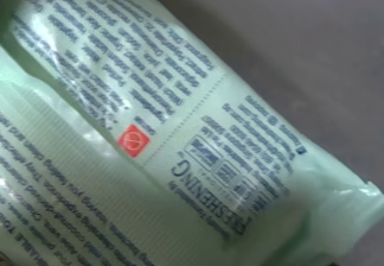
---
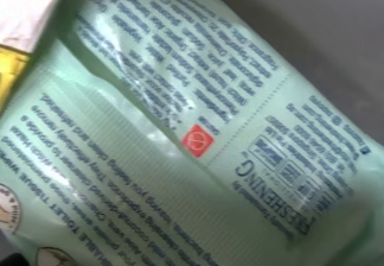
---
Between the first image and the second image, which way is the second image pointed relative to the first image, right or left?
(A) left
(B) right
(A)
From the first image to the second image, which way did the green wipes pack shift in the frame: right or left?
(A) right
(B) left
(A)
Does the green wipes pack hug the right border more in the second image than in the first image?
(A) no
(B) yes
(B)
